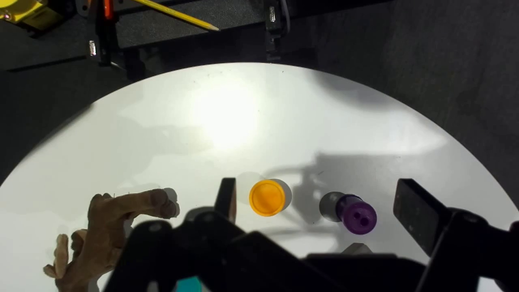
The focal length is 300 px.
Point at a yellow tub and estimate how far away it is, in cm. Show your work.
Pixel: (267, 198)
Opposite edges: (267, 179), (267, 216)
Size in pixels = 216 - 179 = 37 px
Physical size ~ 4.9 cm
Distance from the camera = focal length * physical size / size in pixels = 300 * 4.9 / 37 = 39.7 cm
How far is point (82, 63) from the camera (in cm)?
45.4
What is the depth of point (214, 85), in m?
0.455
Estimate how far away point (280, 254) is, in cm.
8.8
